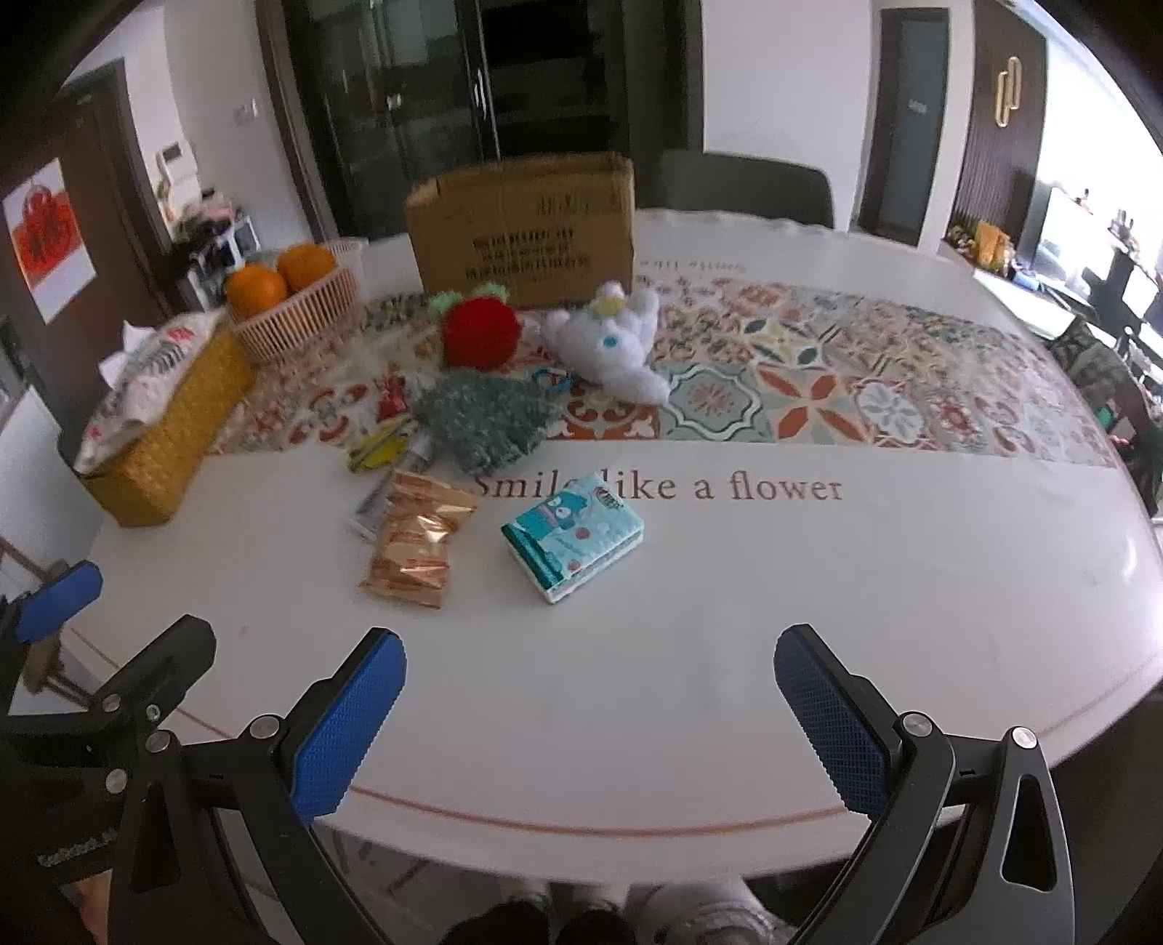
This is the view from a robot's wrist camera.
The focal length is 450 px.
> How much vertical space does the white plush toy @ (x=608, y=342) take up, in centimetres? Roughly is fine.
6 cm
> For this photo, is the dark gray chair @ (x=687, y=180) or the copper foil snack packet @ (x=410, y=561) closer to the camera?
the copper foil snack packet
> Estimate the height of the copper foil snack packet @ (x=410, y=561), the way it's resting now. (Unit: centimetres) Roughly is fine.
3 cm
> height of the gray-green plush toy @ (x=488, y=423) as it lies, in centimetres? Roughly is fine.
4 cm
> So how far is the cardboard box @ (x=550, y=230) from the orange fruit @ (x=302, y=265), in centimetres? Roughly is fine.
33 cm
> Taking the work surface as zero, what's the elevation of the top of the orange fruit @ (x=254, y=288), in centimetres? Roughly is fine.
12 cm
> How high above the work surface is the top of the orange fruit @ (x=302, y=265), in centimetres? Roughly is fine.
12 cm
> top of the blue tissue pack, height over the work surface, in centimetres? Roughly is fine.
3 cm
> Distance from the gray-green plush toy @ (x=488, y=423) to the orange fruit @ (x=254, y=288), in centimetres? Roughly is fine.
42 cm
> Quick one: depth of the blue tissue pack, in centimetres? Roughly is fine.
26 cm
